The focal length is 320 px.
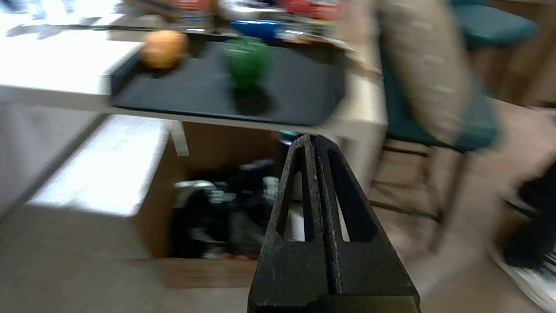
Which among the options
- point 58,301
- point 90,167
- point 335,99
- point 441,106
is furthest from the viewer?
point 90,167

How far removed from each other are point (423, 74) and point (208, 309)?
0.975 metres

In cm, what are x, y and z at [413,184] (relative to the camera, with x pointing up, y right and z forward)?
(-12.8, 62.2, 143.6)

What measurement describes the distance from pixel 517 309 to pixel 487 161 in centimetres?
74.0

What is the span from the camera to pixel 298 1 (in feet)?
2.179

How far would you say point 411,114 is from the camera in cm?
85.7

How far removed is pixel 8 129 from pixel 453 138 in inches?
62.69

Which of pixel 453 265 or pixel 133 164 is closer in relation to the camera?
pixel 453 265

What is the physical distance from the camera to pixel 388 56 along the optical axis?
2.568 feet

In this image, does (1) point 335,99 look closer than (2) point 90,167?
Yes

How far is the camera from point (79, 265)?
3.905 ft

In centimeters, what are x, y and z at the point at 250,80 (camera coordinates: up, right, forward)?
(12.8, -4.6, 53.3)

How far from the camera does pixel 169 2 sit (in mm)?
740

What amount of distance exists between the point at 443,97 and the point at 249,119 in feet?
1.813

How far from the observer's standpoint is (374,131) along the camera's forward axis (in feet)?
1.688

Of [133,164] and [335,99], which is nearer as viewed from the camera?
[335,99]

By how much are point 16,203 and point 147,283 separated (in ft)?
2.340

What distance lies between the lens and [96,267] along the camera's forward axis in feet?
3.895

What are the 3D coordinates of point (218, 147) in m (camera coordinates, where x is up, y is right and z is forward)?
(0.037, -0.241, 1.307)

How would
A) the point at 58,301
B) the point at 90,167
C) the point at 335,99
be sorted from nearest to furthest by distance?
the point at 335,99
the point at 58,301
the point at 90,167

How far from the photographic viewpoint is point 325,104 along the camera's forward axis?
52.6 centimetres

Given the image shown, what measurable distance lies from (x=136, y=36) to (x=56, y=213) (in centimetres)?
103.9

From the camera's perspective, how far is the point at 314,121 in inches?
19.48
